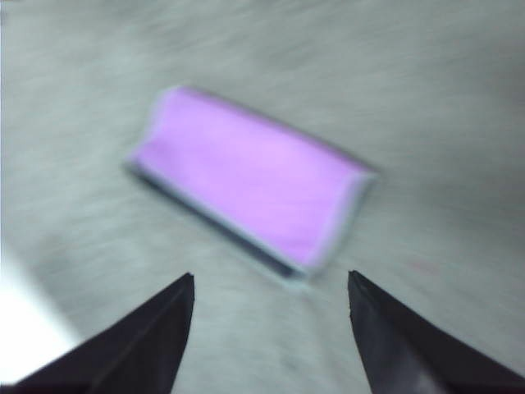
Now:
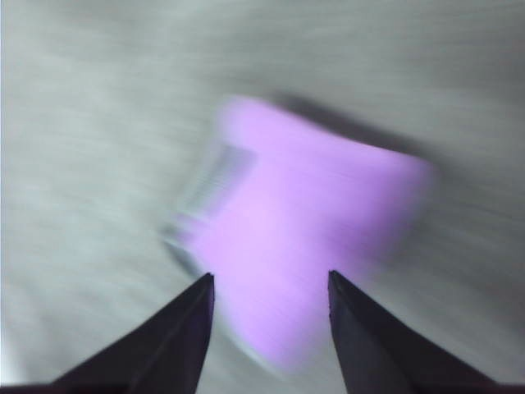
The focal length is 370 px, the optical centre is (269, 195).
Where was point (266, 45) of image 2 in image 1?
[182, 55]
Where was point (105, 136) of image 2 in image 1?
[80, 117]
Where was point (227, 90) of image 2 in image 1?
[160, 82]
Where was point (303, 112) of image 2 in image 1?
[203, 92]
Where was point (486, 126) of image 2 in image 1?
[286, 93]
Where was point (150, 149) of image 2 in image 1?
[112, 123]
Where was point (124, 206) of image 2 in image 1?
[96, 160]
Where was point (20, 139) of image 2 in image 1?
[14, 126]
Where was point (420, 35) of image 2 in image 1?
[259, 48]
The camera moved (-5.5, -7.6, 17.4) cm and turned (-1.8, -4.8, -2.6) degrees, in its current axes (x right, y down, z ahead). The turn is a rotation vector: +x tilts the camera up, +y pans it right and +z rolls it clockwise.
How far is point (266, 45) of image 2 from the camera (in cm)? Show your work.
In image 1: (182, 55)
Lens distortion: small
Without the rotation = (182, 55) rotated by (1.8, 4.8, 2.6) degrees = (220, 41)
Shift in x = 220 − 266 = -46 px
Pixels from centre = 220 − 269 = -49 px
Depth = (focal length × move right − pixels from centre × move ahead) ÷ shift = (370 × (-5.5) − (-49) × 17.4) ÷ (-46) = (-2035 − (-852.6)) ÷ (-46) = -1182.4 ÷ (-46) = 25.7 cm
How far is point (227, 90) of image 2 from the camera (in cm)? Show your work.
In image 1: (160, 82)
Lens distortion: small
Without the rotation = (160, 82) rotated by (1.8, 4.8, 2.6) degrees = (197, 67)
Shift in x = 197 − 227 = -30 px
Pixels from centre = 197 − 269 = -72 px
Depth = (focal length × move right − pixels from centre × move ahead) ÷ shift = (370 × (-5.5) − (-72) × 17.4) ÷ (-30) = (-2035 − (-1252.8)) ÷ (-30) = -782.2 ÷ (-30) = 26.1 cm
